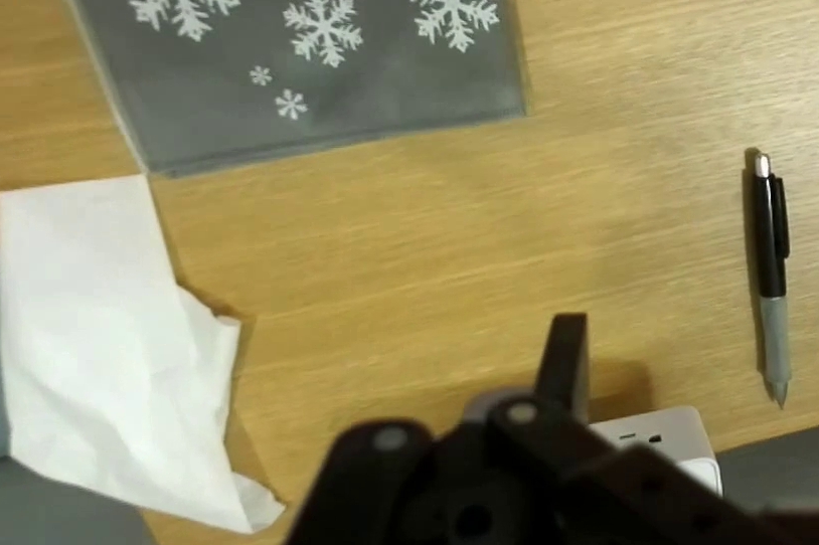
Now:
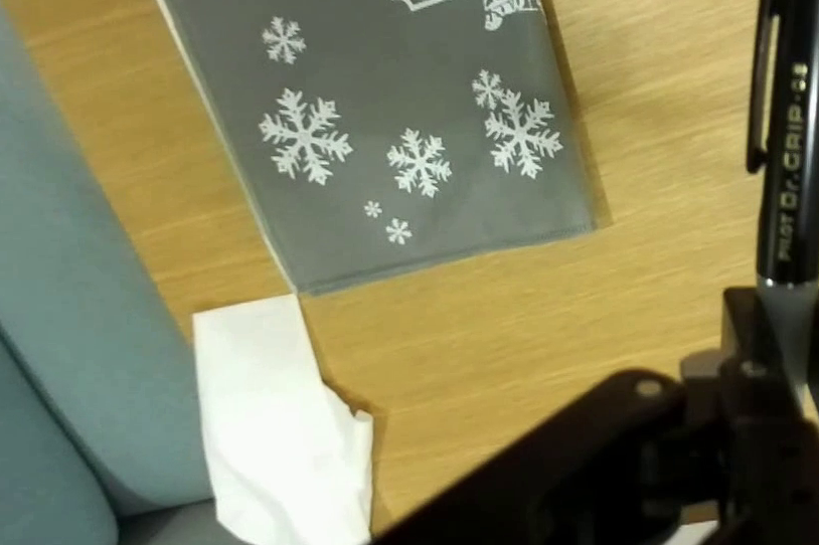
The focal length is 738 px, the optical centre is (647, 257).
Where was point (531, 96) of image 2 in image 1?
out of view
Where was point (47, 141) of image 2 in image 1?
out of view
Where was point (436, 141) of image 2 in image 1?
[346, 3]
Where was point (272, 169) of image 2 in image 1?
[128, 16]
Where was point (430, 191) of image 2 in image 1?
[333, 60]
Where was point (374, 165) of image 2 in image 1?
[266, 24]
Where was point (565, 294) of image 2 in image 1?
[479, 188]
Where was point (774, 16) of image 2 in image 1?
moved
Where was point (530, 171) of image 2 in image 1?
[460, 44]
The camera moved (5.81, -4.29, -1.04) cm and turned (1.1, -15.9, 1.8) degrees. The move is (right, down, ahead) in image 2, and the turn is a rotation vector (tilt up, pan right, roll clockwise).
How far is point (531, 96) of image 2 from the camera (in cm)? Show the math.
Same point in image 1: out of view, so can't triangulate
Depth ≈ 32.0 cm
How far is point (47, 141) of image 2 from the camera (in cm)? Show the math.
Same point in image 1: out of view, so can't triangulate
Depth ≈ 66.3 cm
